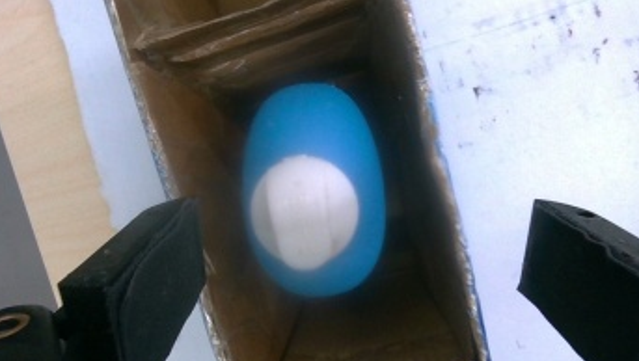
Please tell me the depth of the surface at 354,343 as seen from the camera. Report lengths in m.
It's 0.203 meters away.
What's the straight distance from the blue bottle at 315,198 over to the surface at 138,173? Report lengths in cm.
About 25.8 centimeters, straight-line.
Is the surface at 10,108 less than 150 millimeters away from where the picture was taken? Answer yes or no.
no
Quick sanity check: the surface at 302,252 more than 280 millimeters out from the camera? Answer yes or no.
no
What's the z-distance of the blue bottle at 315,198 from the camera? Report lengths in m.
It's roughly 0.114 meters from the lens.
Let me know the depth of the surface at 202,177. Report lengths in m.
0.180 meters.
